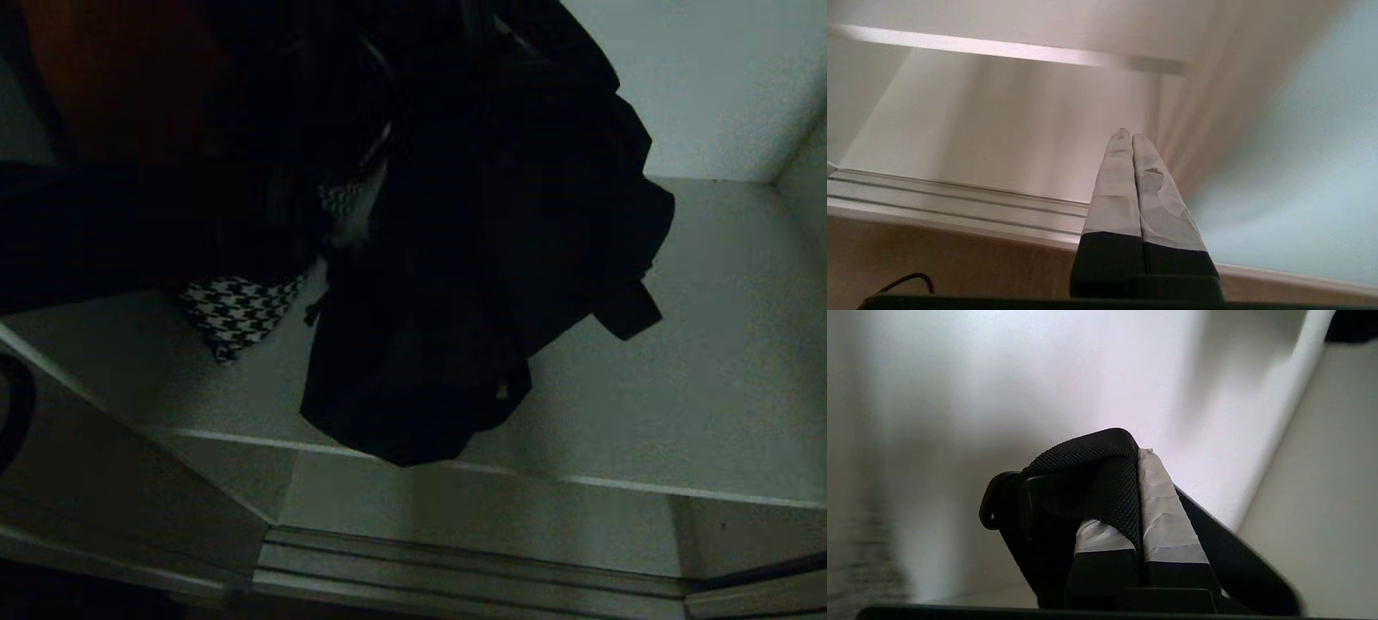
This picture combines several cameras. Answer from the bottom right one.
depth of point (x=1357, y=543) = 17.4 inches.
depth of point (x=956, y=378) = 11.8 inches.
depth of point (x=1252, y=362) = 17.9 inches.
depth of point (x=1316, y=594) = 19.7 inches.
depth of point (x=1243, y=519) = 24.8 inches.
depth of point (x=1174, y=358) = 15.7 inches.
